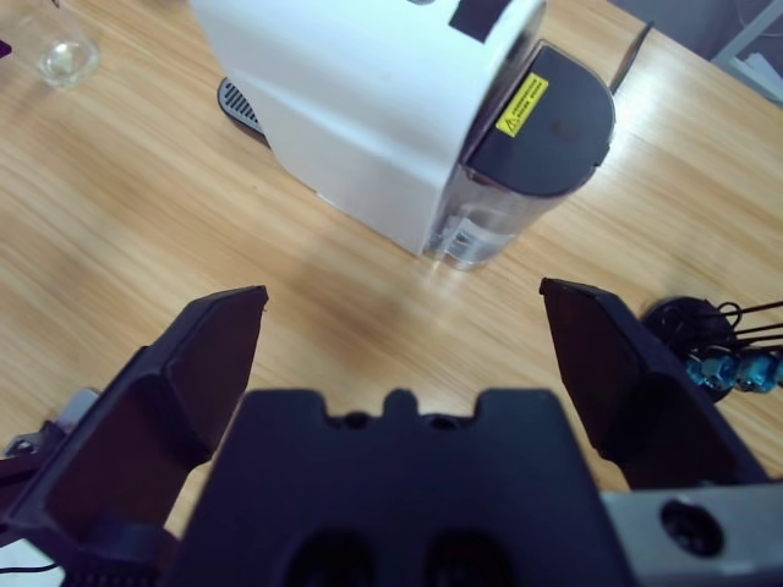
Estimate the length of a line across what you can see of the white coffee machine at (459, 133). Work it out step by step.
Actual size ≈ 27.1 cm
Endpoints: (264, 133), (611, 133)
Size in pixels = 611 - 264 = 347 px
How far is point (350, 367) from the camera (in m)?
0.347
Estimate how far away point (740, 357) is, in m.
0.283
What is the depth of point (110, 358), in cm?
33.5
